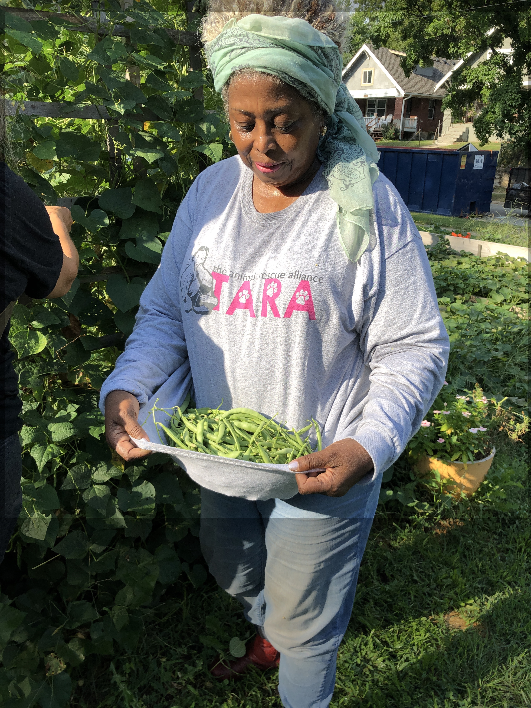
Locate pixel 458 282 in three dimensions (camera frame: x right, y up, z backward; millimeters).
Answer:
(2183, 807, -6230)

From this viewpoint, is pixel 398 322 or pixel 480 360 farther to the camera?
pixel 480 360

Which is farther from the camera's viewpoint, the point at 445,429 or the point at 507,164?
the point at 507,164

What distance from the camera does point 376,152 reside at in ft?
4.96

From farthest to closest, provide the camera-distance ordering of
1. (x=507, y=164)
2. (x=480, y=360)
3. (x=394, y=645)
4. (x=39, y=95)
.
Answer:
(x=507, y=164) → (x=480, y=360) → (x=394, y=645) → (x=39, y=95)

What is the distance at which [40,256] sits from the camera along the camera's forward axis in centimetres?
124

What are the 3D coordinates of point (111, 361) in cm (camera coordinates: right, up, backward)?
(-65, -3, -232)

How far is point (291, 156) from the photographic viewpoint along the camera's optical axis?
1.40 metres

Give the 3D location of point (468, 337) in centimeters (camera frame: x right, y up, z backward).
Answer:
(170, 14, -460)

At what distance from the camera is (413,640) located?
2.38m

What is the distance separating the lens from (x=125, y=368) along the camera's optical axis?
5.15 ft

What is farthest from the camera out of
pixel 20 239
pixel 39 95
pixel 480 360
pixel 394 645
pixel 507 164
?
pixel 507 164

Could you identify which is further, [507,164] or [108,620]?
[507,164]

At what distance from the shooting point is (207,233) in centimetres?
161

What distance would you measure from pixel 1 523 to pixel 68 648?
96 cm

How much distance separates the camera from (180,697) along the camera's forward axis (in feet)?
7.12

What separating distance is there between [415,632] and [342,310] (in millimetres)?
1730

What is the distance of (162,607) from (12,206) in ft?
6.56

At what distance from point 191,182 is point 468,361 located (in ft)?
9.23

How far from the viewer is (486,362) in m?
4.51

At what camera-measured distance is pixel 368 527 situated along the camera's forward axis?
170 cm

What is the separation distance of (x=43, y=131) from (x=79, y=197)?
30cm

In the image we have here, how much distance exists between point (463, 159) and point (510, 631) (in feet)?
49.9
